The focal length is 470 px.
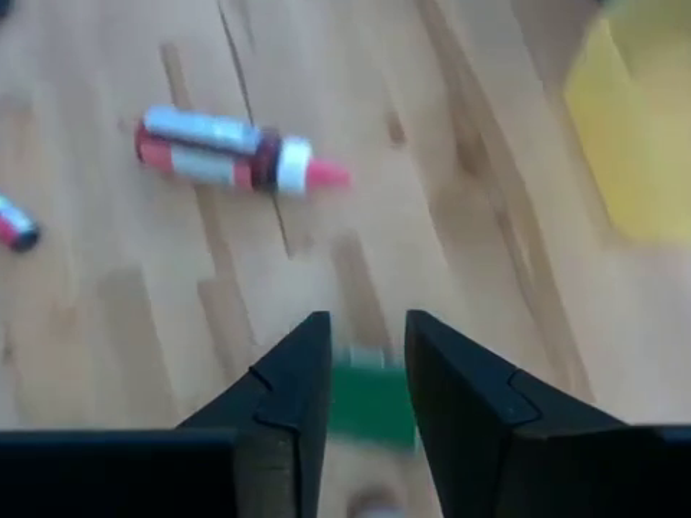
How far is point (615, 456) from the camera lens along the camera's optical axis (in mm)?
41

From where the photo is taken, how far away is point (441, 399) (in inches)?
3.23

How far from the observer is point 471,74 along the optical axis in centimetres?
28.7

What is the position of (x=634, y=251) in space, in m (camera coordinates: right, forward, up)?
(0.166, 0.272, 0.005)

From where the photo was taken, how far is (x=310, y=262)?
276 millimetres

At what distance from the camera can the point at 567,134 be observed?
11.06 inches

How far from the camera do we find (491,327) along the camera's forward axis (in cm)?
26.9

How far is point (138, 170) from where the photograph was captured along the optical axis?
0.285m

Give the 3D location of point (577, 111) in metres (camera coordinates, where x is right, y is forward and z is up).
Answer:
(0.133, 0.271, 0.085)

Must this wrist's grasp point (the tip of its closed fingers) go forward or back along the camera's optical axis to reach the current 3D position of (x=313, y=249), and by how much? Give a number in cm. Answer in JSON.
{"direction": "forward", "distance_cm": 16.7}

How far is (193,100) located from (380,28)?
12.5 centimetres

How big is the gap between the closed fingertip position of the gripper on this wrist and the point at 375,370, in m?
0.124

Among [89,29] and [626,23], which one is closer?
[626,23]

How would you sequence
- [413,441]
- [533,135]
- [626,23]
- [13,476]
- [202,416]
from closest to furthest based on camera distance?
[13,476]
[202,416]
[413,441]
[626,23]
[533,135]

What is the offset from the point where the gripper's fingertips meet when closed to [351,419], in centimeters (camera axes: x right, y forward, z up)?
(-0.4, 11.6, -5.9)

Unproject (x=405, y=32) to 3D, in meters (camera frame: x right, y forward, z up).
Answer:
(0.037, 0.291, 0.141)

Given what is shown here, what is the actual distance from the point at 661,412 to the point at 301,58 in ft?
0.959

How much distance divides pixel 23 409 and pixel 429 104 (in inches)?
11.92

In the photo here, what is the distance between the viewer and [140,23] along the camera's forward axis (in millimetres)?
296

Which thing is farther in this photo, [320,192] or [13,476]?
[320,192]

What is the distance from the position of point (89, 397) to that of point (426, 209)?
22.7 centimetres

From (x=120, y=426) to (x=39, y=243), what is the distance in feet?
0.399

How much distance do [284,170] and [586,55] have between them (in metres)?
0.169

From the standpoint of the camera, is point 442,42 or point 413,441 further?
point 442,42

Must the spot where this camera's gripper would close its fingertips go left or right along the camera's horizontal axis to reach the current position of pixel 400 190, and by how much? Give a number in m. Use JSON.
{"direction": "right", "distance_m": 0.025}

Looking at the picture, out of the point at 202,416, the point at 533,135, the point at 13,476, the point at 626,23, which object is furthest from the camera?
the point at 533,135

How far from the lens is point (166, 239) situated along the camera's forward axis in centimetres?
27.9
